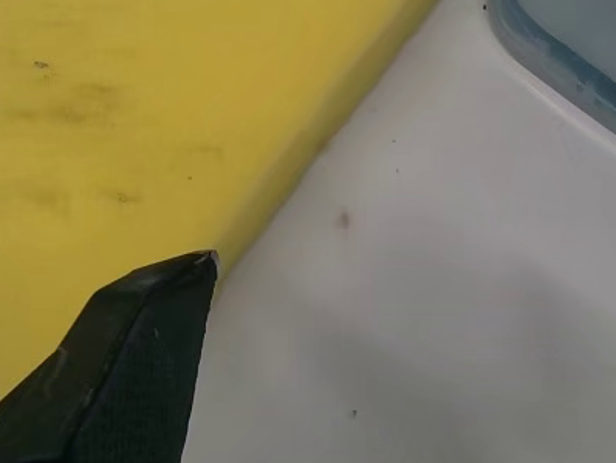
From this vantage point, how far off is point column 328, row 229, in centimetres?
Depth: 16.1 centimetres.
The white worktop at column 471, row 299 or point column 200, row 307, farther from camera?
My answer is the white worktop at column 471, row 299.
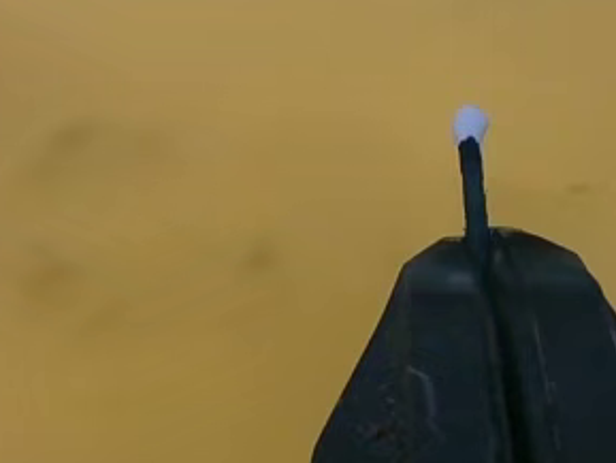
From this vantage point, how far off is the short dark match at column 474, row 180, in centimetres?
Depth: 11.1 centimetres.
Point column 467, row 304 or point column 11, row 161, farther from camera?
My answer is point column 11, row 161.
